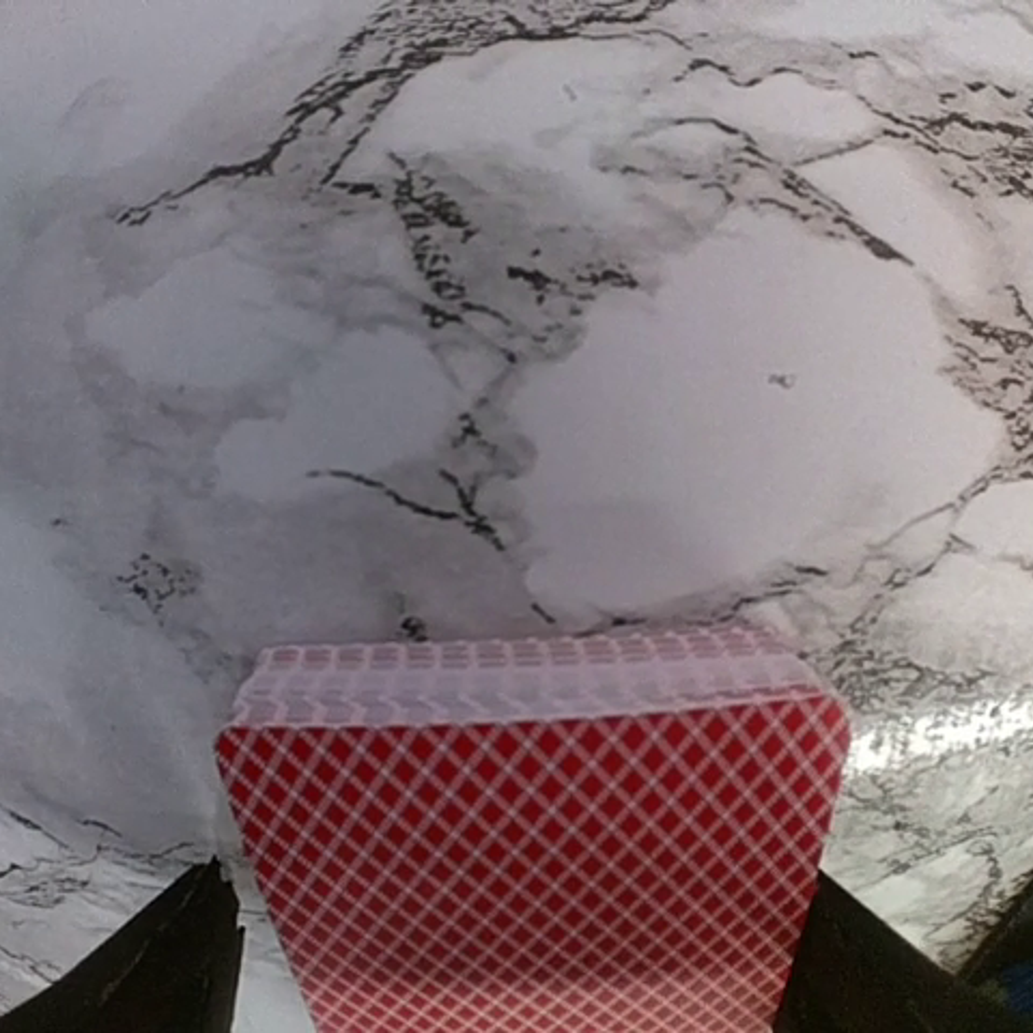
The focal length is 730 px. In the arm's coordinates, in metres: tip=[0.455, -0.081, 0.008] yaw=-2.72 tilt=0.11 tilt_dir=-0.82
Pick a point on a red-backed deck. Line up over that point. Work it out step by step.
Red-backed deck: pixel (532, 851)
Spot straight below the gripper: (498, 908)
Gap right in the picture ≈ 0.005 m
Gap up in the picture ≈ 0.028 m
Picture right, in the arm's axes = (cos(yaw), sin(yaw)) = (cos(-2.72), sin(-2.72)) = (-0.912, -0.409)
Picture up, in the arm's axes = (-sin(yaw), cos(yaw)) = (0.409, -0.912)
Move = gap right × picture right + gap up × picture up = 0.005 × (-0.912, -0.409) + 0.028 × (0.409, -0.912) = (0.007, -0.028) m
New position = tip + move = (0.455, -0.081) + (0.007, -0.028) = (0.462, -0.109) m
Length of the move = √(0.007² + (-0.028)²) = 0.029 m
Lined up before moving (within 0.02 m)? 0.029 ≥ 0.02, so no
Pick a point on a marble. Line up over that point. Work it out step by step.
Marble: pixel (433, 323)
Spot straight below the gripper: (498, 908)
Gap right in the picture ≈ -0.005 m
Gap up in the picture ≈ 0.078 m
Picture right, in the arm's axes = (cos(yaw), sin(yaw)) = (cos(-2.72), sin(-2.72)) = (-0.912, -0.409)
Picture up, in the arm's axes = (-sin(yaw), cos(yaw)) = (0.409, -0.912)
Move = gap right × picture right + gap up × picture up = -0.005 × (-0.912, -0.409) + 0.078 × (0.409, -0.912) = (0.036, -0.069) m
New position = tip + move = (0.455, -0.081) + (0.036, -0.069) = (0.491, -0.150) m
Length of the move = √(0.036² + (-0.069)²) = 0.078 m
Lined up before moving (within 0.02 m)? 0.078 ≥ 0.02, so no
